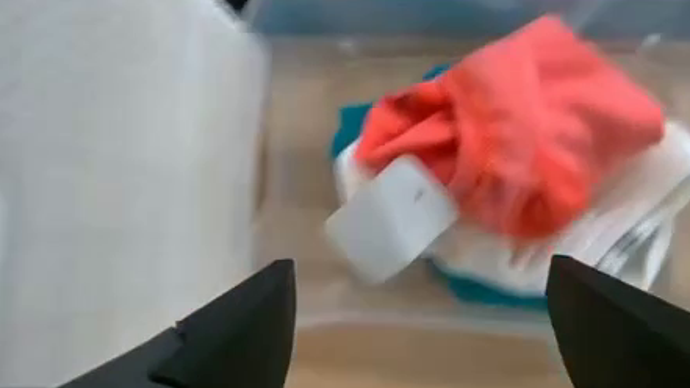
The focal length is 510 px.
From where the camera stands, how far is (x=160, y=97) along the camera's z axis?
0.189 metres

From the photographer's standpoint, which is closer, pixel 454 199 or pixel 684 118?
pixel 454 199

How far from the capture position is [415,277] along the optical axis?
263 mm

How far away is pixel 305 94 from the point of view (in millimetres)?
285

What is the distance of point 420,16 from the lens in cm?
25.4

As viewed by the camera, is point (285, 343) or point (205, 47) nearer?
point (285, 343)

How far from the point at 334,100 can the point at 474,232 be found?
0.117 metres

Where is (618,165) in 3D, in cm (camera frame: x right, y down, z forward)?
(10.6, -1.1, 18.8)

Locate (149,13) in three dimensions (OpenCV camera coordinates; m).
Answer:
(-0.066, -0.062, 0.177)

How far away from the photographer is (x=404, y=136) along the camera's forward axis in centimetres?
19.2

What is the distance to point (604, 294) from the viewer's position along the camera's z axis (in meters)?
0.081

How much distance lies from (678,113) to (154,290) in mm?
245

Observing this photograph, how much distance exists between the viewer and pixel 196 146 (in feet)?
0.713

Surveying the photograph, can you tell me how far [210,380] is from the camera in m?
0.065

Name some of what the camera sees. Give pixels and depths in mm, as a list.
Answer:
- red-pink cloth (512,119): 179 mm

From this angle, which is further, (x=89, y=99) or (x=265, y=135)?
(x=265, y=135)

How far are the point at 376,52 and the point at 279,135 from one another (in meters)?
0.071

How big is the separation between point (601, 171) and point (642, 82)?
81mm
